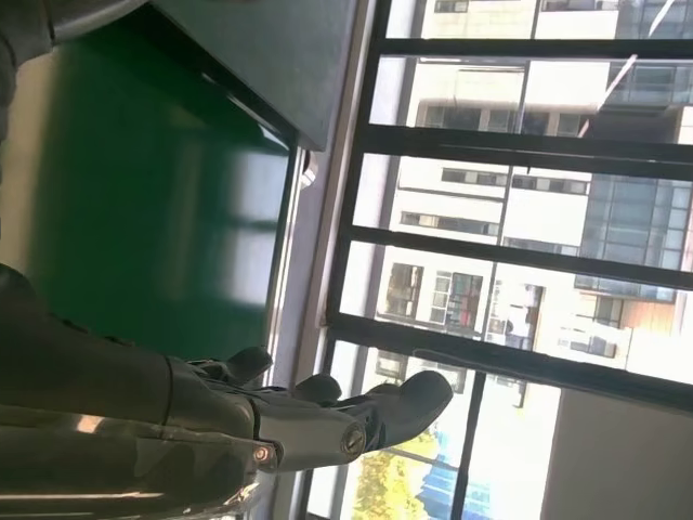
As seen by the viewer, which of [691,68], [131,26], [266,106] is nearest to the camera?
[131,26]

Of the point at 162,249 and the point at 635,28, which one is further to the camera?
the point at 635,28

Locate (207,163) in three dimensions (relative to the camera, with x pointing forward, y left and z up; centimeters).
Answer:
(60.2, 18.2, 12.7)

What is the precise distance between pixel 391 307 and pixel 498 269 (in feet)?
2.095

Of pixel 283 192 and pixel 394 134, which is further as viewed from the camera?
pixel 394 134

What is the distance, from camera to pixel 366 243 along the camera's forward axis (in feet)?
9.420

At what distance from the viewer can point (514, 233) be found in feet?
8.617

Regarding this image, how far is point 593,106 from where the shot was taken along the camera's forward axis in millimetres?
2585

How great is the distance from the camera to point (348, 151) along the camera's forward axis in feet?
9.221

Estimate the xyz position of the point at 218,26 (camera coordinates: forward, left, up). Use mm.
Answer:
(477, 133, 242)

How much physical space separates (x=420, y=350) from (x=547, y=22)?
2.019 meters

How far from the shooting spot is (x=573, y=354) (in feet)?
8.055

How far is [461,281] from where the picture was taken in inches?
105.64

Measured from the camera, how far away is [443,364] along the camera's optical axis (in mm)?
2635

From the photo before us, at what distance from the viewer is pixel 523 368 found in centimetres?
248.4

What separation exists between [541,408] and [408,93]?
197.7 centimetres

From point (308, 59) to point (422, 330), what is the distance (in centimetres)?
216.2

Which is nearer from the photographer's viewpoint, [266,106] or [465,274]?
[266,106]

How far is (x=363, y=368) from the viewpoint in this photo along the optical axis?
108.95 inches

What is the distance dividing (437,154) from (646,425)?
174.8 cm

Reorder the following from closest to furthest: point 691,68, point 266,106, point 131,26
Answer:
point 131,26, point 266,106, point 691,68

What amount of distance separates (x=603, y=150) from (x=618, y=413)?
1.343 metres

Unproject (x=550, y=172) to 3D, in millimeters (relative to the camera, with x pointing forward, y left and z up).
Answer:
(2605, -1109, 475)
